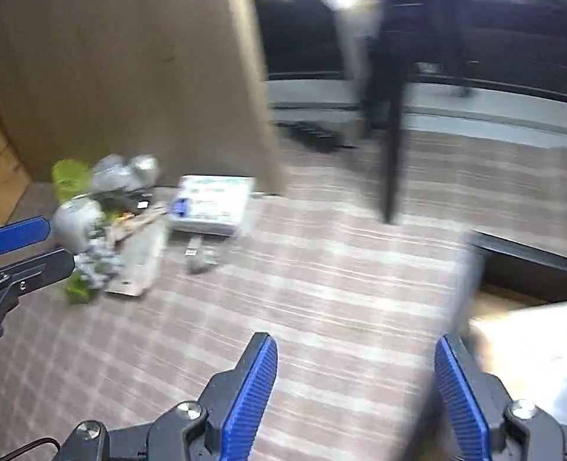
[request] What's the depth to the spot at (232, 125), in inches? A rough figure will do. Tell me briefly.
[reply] Looking through the camera, the spot at (232, 125) is about 12 inches away.
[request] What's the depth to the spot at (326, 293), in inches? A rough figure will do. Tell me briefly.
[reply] Looking through the camera, the spot at (326, 293) is about 11 inches away.
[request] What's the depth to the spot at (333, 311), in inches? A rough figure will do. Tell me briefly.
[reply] Looking through the camera, the spot at (333, 311) is about 11 inches away.
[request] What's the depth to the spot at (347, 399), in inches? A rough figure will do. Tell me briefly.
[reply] Looking through the camera, the spot at (347, 399) is about 9 inches away.
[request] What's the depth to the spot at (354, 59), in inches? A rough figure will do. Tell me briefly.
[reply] Looking through the camera, the spot at (354, 59) is about 13 inches away.
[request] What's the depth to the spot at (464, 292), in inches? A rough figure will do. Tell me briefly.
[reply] Looking through the camera, the spot at (464, 292) is about 8 inches away.
